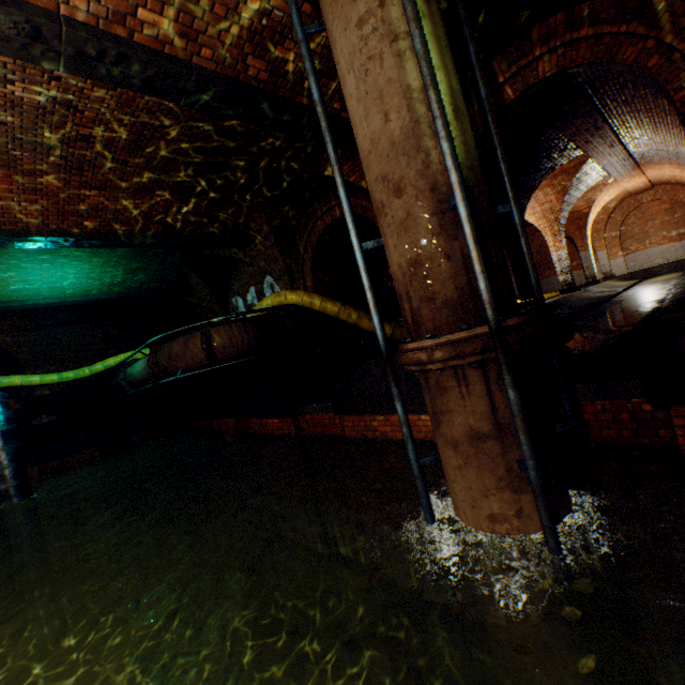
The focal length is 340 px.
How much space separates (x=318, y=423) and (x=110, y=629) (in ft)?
28.3

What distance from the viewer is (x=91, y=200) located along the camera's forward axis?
22.0 feet

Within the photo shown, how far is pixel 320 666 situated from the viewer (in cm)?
637

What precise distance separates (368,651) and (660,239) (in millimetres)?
24824

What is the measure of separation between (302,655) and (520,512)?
6566 mm

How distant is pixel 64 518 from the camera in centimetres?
1201

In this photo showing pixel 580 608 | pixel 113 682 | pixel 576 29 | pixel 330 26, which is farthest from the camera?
pixel 113 682

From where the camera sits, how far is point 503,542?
2.84 metres

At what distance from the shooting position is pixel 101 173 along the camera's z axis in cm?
617

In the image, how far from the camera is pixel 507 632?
2.96 meters

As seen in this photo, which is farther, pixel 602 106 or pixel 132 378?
pixel 132 378

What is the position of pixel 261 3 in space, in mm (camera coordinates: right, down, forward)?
(-912, -3823, 3865)

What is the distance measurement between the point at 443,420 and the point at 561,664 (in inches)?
83.5

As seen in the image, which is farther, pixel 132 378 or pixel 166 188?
pixel 132 378

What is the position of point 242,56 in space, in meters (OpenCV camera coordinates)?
(-1.26, -3.60, 4.30)

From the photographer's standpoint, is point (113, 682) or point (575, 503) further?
point (113, 682)

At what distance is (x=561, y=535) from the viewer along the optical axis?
2791 millimetres

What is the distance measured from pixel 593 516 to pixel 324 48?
6.34m

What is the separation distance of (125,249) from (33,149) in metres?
4.30

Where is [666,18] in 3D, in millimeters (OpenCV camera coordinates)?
(4132, -4132, 4371)

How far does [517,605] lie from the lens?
112 inches

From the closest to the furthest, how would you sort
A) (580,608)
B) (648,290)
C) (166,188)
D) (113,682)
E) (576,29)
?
(580,608) → (576,29) → (166,188) → (113,682) → (648,290)

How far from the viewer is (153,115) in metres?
4.95
